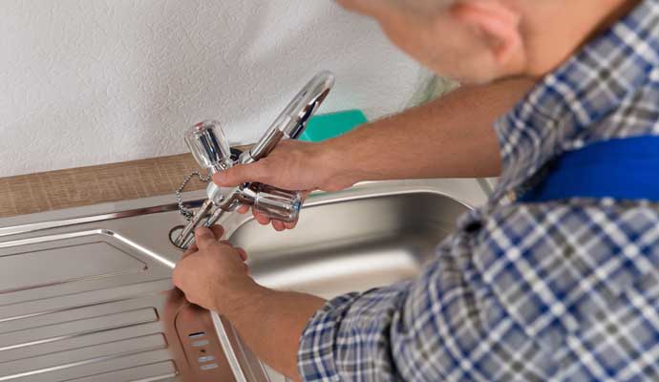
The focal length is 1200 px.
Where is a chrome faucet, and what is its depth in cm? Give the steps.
Pixel: (252, 192)
Edge pixels: (176, 244), (332, 75)
Size in pixels = sqrt((332 - 176)**2 + (244 - 75)**2) = 230 px
Physical size ~ 29.0 cm
Distance = focal length * physical size / size in pixels = 1200 * 29.0 / 230 = 151.3 cm
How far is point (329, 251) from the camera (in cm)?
176.8
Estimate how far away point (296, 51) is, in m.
1.719
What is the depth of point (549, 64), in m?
1.077
